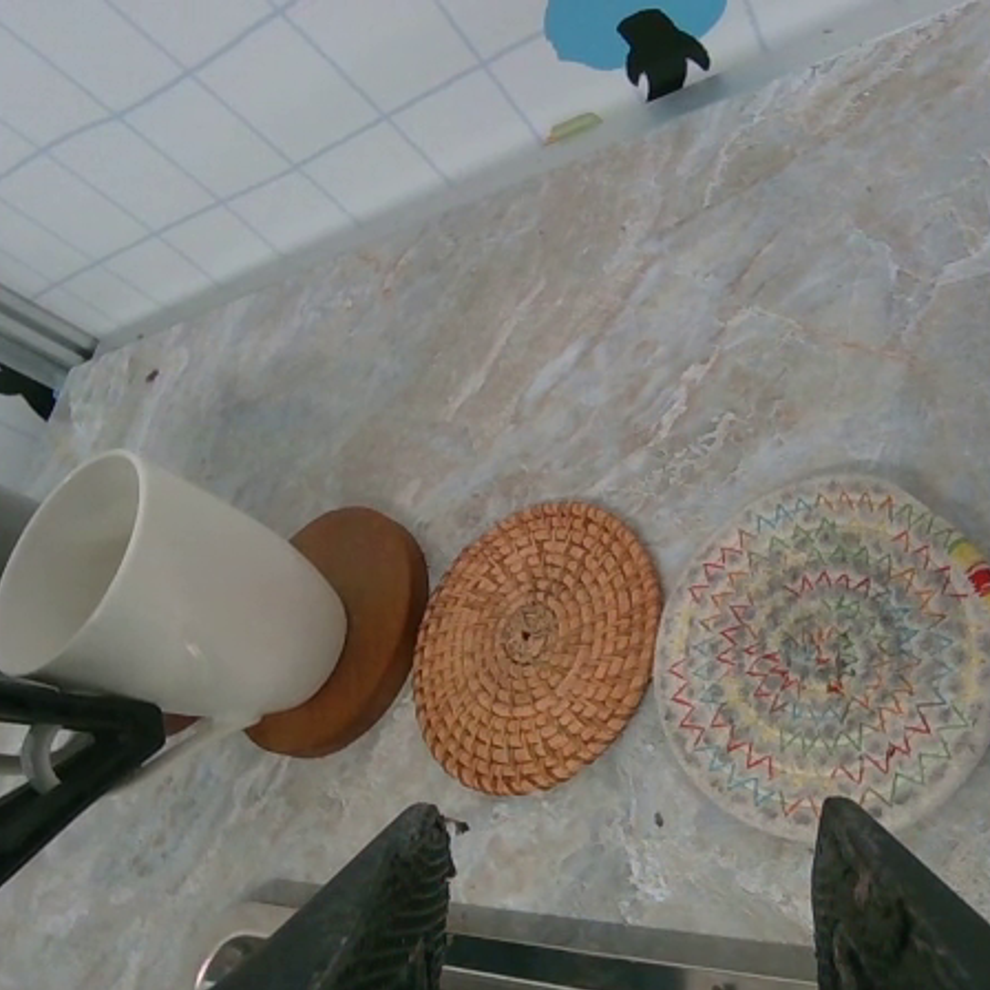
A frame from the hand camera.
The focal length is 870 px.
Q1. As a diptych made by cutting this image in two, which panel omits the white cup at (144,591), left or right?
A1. Right.

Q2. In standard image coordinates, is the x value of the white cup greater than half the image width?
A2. No.

